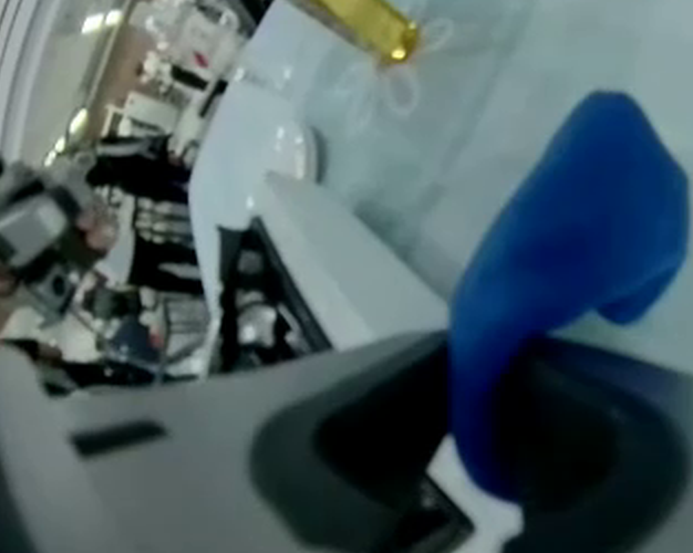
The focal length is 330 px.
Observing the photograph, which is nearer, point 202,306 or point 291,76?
point 291,76

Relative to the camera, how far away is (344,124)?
306 millimetres

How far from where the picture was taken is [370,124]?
272 mm

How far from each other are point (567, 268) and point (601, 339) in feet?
0.25

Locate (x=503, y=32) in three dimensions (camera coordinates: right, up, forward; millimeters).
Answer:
(97, 163, 164)

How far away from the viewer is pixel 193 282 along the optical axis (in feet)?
8.35

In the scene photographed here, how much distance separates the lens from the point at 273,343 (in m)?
0.20

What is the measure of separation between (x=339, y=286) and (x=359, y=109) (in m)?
0.20

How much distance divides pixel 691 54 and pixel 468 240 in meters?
0.17

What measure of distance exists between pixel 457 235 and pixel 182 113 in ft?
18.25

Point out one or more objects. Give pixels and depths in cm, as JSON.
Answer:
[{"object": "blue cloth", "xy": [574, 213], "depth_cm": 7.6}]

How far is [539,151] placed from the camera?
150 mm

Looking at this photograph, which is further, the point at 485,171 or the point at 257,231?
the point at 257,231

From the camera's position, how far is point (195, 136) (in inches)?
173.13

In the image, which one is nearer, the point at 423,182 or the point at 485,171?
the point at 485,171

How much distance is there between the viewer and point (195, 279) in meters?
2.57

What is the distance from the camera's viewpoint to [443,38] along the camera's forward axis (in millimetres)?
208

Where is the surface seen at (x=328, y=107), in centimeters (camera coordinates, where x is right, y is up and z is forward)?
(-2.8, 17.5, 33.4)
